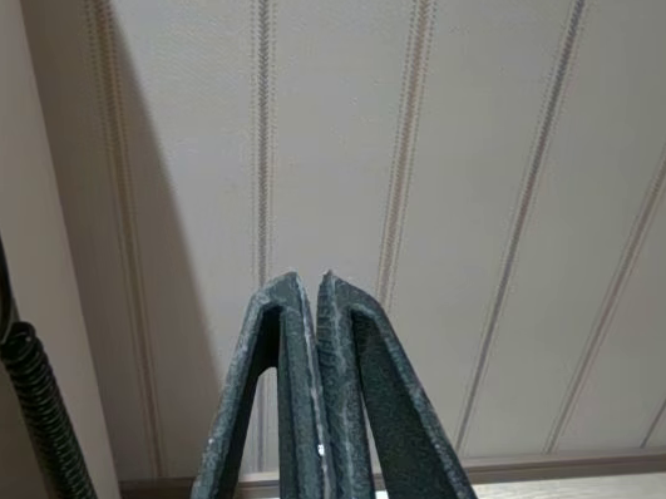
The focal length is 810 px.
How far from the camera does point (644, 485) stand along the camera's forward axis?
3.696 ft

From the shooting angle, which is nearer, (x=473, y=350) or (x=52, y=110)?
(x=52, y=110)

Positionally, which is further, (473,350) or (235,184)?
(473,350)

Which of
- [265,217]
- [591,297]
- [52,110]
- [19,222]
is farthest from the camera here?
[591,297]

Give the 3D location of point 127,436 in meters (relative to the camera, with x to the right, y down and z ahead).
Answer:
(-0.255, 0.230, 0.960)

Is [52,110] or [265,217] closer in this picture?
[52,110]

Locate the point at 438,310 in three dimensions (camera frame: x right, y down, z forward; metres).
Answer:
(0.110, 0.066, 0.886)

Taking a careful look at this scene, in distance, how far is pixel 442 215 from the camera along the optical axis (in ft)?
2.629

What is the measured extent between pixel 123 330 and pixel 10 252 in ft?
1.209

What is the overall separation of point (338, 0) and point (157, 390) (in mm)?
487

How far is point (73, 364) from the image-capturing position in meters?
0.700

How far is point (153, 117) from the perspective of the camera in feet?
2.239

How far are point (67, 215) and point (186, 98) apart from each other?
0.163 meters

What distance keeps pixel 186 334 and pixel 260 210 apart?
0.598 feet

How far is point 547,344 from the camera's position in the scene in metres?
0.953

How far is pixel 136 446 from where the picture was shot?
3.195 feet

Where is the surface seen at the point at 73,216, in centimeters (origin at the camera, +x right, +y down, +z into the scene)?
(-24.2, -3.1, 73.4)

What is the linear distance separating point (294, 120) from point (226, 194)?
96 mm

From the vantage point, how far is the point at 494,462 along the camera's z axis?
43.59 inches

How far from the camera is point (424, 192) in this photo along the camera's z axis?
779mm

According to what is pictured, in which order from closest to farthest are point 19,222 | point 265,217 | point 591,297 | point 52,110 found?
point 19,222
point 52,110
point 265,217
point 591,297

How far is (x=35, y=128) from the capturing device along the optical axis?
24.27 inches

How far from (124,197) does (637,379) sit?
66.2cm
